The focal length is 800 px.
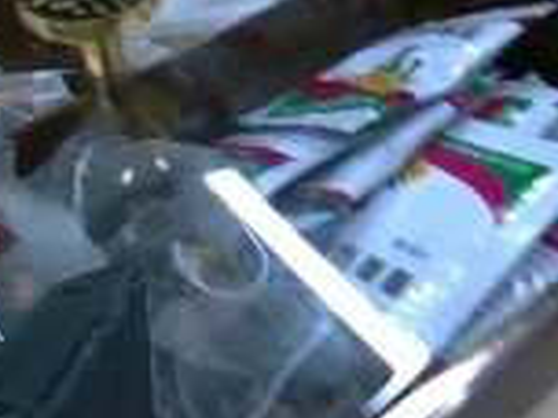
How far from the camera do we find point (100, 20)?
18.7 centimetres

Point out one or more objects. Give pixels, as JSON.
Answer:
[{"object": "clear sachets", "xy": [189, 346]}]

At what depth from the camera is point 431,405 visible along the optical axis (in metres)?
0.148

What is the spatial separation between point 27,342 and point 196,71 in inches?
6.42

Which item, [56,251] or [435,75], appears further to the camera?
[435,75]

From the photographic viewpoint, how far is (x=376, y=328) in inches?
6.55

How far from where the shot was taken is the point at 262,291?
6.86 inches

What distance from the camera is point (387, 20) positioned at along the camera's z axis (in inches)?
10.78

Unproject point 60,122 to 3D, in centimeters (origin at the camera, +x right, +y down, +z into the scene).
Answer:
(-5.6, -2.2, 21.2)

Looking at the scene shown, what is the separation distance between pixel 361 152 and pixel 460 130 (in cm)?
3.2

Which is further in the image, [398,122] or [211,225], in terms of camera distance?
[398,122]

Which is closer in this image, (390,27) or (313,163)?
(313,163)

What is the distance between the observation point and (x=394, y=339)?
6.53 inches

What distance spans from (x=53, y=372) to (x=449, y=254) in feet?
0.434

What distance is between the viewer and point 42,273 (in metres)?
0.175

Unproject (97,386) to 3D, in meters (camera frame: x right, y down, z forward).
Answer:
(-0.018, 0.018, 0.081)

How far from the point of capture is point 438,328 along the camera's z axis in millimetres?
179

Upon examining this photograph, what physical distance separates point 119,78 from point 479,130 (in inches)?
3.89
